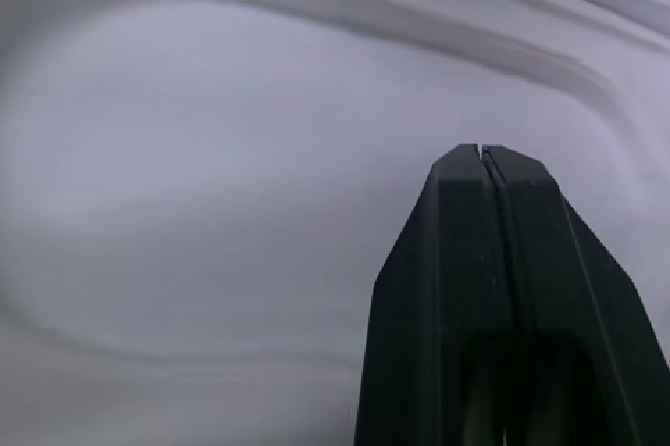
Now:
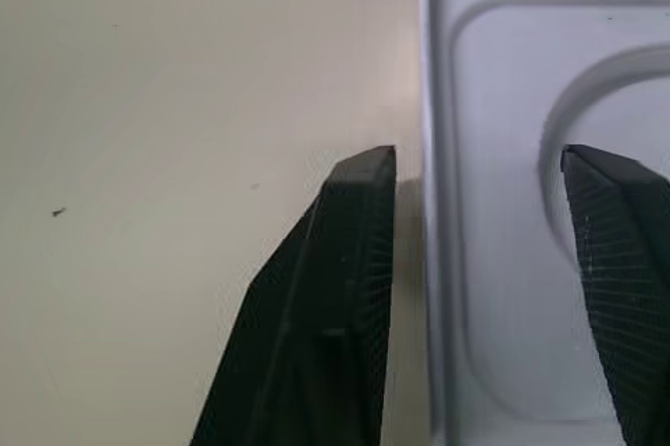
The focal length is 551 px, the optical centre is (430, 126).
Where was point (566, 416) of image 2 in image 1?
out of view
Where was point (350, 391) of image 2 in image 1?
on the gripper
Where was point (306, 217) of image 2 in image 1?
on the gripper
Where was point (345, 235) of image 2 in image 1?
on the gripper
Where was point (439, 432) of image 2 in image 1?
out of view
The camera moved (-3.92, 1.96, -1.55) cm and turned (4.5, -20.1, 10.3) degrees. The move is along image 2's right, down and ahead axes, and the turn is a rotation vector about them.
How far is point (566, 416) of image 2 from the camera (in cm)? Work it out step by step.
Same point in image 1: out of view, so can't triangulate
Depth by eye ≈ 8.7 cm
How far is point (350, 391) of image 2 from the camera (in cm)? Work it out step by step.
Same point in image 1: it moves with the camera, so can't triangulate
Depth by eye ≈ 6.2 cm
